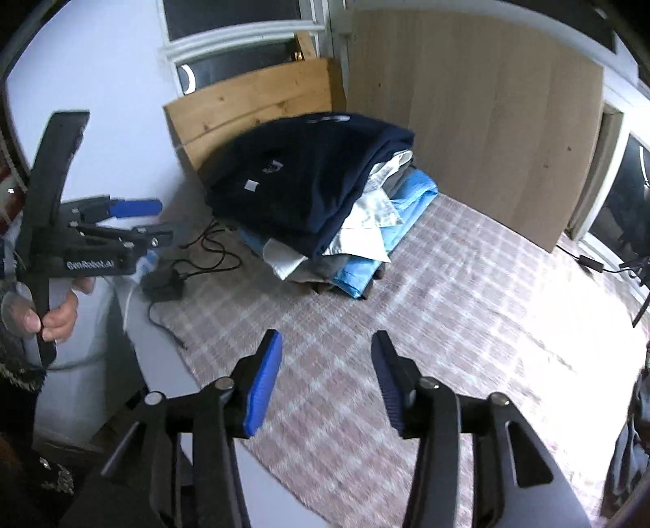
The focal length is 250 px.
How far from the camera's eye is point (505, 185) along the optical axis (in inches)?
13.72

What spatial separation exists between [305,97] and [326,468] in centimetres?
62.6

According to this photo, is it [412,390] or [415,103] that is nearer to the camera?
[412,390]

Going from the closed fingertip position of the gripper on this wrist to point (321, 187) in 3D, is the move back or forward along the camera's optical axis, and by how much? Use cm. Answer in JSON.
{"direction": "forward", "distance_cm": 9.9}

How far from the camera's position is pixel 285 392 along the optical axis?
271 mm

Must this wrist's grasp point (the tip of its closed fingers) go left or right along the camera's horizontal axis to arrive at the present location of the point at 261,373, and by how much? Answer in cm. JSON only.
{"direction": "left", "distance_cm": 2.5}

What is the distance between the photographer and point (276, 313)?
0.34 meters

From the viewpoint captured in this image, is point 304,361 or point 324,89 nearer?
point 304,361

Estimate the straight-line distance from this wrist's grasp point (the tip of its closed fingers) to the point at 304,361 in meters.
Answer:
0.18

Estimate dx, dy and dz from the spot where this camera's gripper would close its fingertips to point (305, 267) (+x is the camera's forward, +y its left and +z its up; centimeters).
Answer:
(14.9, 2.3, 4.1)

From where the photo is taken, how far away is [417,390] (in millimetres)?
72

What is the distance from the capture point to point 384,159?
0.807 feet

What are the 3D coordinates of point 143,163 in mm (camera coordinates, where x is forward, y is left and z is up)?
(311, 309, 183)

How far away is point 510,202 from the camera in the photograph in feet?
1.17

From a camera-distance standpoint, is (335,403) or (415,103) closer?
(335,403)

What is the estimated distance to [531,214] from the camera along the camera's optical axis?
0.33 metres

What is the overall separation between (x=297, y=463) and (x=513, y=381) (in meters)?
0.29

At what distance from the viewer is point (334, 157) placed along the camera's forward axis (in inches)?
9.45

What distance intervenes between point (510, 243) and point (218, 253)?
0.54m

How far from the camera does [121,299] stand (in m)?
0.35

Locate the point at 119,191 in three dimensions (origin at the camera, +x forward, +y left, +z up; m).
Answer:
(0.300, 0.351, 0.137)

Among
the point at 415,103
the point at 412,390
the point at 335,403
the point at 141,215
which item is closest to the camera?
the point at 412,390

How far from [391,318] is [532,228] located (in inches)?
13.14

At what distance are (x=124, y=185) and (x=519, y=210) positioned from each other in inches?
27.69

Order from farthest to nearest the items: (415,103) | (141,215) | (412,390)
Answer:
1. (415,103)
2. (141,215)
3. (412,390)

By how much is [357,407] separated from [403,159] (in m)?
0.30

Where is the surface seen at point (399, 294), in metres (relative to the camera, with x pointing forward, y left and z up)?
(0.337, -0.103, -0.032)
